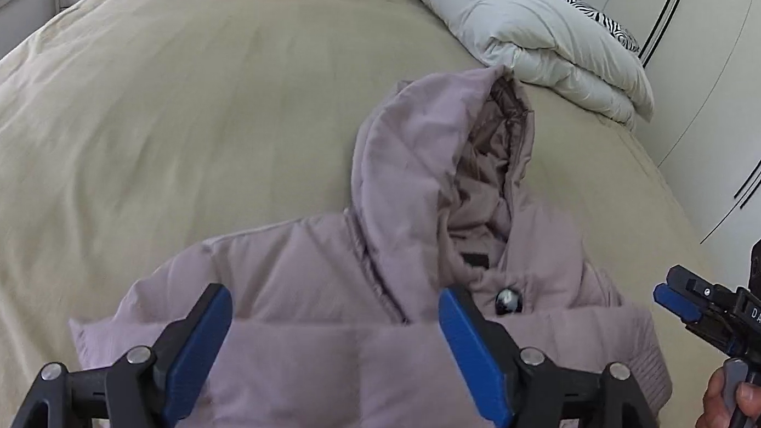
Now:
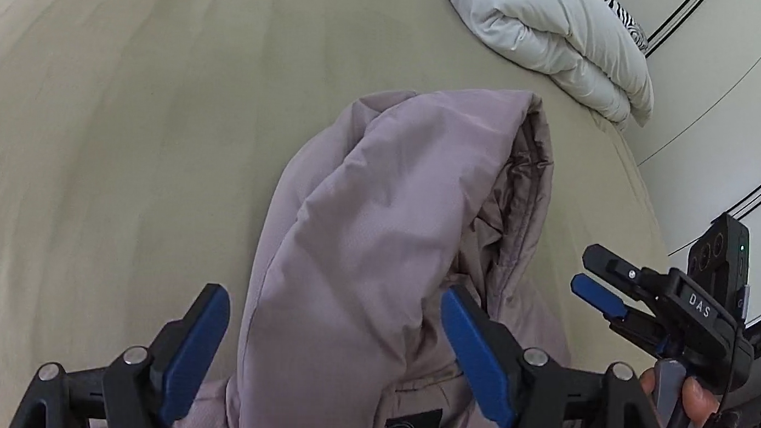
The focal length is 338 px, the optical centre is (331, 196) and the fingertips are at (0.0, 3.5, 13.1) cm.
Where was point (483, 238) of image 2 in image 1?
[494, 163]
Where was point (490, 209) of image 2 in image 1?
[497, 147]
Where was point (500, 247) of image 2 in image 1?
[508, 166]
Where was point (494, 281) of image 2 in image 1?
[507, 187]
